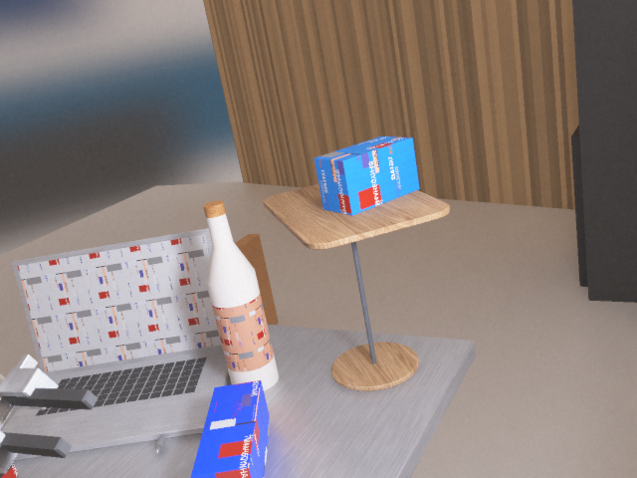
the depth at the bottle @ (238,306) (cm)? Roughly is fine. 98
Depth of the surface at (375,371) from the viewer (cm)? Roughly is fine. 101
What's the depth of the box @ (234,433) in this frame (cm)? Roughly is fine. 82
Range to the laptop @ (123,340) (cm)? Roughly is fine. 117
